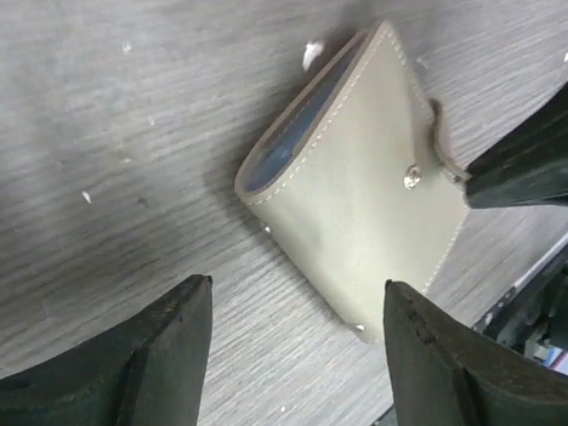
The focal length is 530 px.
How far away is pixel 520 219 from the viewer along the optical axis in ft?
1.089

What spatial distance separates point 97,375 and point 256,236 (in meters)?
0.099

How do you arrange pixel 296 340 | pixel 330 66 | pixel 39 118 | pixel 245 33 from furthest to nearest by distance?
pixel 296 340, pixel 330 66, pixel 245 33, pixel 39 118

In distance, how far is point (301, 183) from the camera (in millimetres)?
153

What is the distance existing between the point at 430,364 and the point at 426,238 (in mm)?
123

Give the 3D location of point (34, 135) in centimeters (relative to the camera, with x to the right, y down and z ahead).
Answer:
(-5.5, -1.7, 11.8)

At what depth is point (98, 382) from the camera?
73mm

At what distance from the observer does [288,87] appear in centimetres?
16.5

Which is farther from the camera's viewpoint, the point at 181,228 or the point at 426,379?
the point at 181,228

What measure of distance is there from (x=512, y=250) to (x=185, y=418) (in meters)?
0.282

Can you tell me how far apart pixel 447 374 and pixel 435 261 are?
0.474 feet

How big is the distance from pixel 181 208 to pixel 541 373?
10.3 cm

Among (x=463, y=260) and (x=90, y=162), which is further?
(x=463, y=260)

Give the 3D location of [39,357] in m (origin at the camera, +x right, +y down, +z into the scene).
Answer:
(-0.061, 0.036, 0.133)

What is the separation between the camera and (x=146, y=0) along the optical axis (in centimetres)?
12.7

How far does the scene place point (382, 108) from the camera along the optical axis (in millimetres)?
173

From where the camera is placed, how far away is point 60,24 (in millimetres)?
115

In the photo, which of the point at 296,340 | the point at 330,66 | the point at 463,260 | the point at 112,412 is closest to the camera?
the point at 112,412

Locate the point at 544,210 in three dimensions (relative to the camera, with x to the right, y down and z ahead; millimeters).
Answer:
(182, -2, 358)

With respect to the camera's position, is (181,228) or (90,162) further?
(181,228)

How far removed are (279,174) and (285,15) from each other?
0.048 m

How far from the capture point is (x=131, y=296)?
0.146 metres

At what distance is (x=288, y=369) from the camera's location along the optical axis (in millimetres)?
205
